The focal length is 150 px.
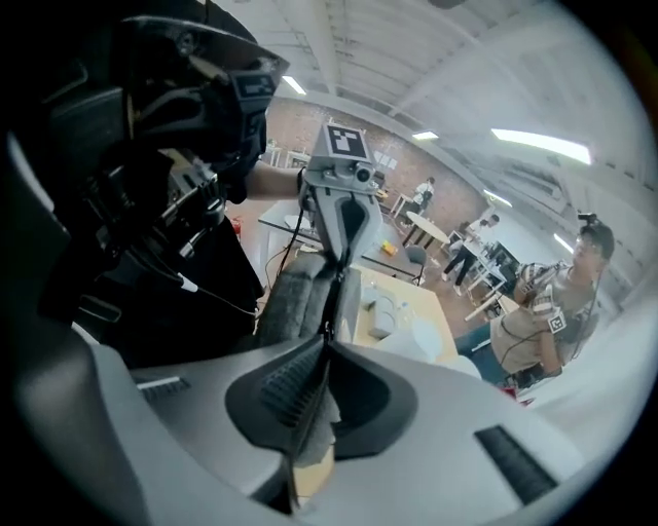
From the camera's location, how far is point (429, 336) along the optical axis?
406 millimetres

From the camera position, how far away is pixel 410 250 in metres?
1.438

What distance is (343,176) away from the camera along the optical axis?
0.189 m

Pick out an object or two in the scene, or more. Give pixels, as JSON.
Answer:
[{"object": "bag", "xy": [321, 434]}]

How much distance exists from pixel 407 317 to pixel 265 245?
1.016 m

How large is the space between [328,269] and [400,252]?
51.12 inches

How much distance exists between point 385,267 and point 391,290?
258 millimetres

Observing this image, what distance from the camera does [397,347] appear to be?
17.49 inches

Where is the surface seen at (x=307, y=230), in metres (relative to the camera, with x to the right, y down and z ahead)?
(-0.137, -0.198, 1.028)

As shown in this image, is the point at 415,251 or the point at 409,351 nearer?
the point at 409,351

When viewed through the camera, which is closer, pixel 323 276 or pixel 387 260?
pixel 323 276

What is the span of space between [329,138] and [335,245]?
0.145m

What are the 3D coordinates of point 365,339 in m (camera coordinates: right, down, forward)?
(0.153, 0.329, 0.588)

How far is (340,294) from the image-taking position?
0.513 feet

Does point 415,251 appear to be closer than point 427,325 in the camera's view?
No

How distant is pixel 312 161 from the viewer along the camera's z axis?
0.183m

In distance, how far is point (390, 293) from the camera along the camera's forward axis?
755mm

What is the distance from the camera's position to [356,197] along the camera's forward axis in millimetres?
201
